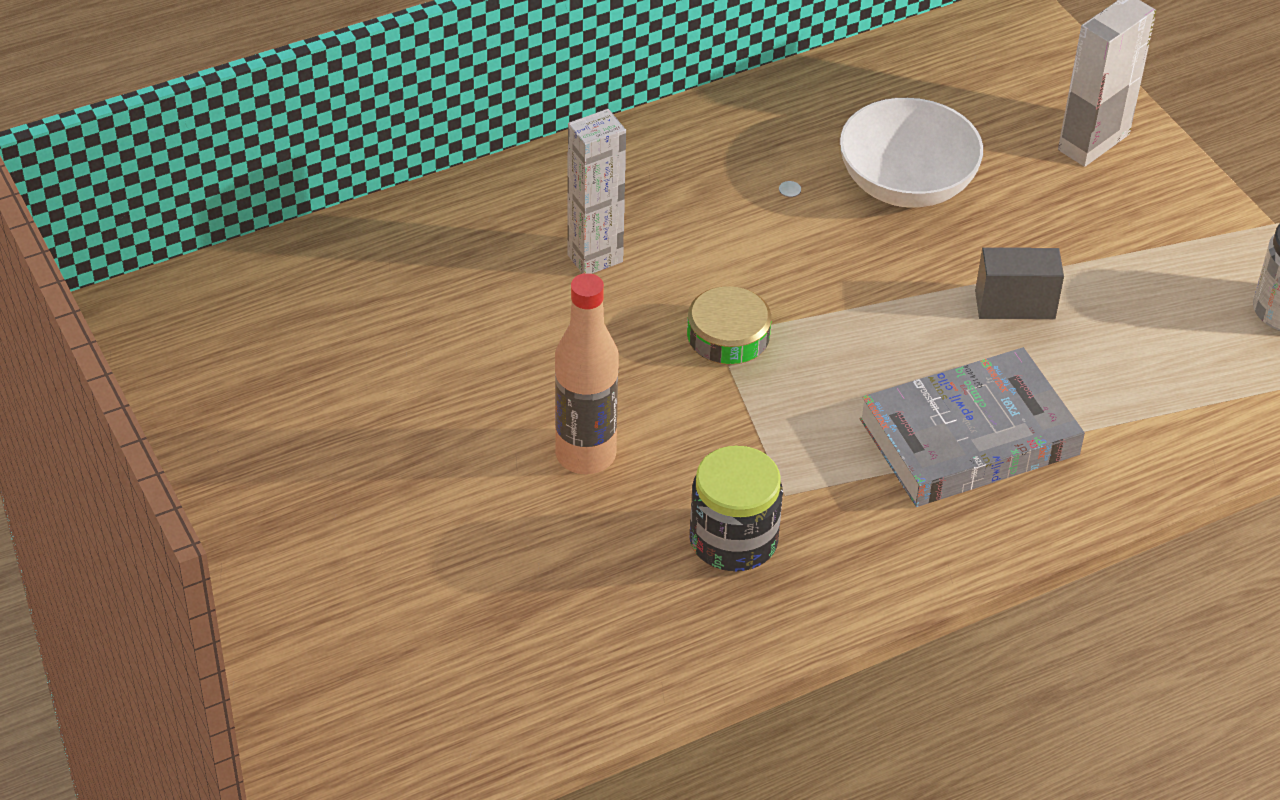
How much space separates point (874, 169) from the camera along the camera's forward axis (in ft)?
9.197

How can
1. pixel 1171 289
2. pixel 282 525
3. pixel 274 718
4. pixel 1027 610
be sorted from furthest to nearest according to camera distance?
1. pixel 1027 610
2. pixel 1171 289
3. pixel 282 525
4. pixel 274 718

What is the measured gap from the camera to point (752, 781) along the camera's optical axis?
11.137 feet

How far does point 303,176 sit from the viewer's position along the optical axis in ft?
8.868

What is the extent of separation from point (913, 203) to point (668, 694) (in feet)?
2.208

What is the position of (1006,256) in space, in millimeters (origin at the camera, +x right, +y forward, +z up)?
(375, 2629, 147)

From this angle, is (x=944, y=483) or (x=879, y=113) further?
(x=879, y=113)

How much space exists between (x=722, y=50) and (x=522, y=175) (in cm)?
27.8

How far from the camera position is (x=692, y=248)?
2.721 m

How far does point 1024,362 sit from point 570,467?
0.469 m

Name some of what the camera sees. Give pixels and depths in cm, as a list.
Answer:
- book [971, 426]: 251.3 cm

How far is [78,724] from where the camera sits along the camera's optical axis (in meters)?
2.913

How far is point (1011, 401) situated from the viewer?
253.6cm

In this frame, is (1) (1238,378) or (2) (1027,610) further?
(2) (1027,610)

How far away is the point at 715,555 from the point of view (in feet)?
7.903

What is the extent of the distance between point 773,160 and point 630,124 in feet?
0.546

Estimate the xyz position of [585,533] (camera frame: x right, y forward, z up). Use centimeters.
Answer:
(-5.2, 245.4, -12.8)

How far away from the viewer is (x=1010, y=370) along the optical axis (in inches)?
100.97
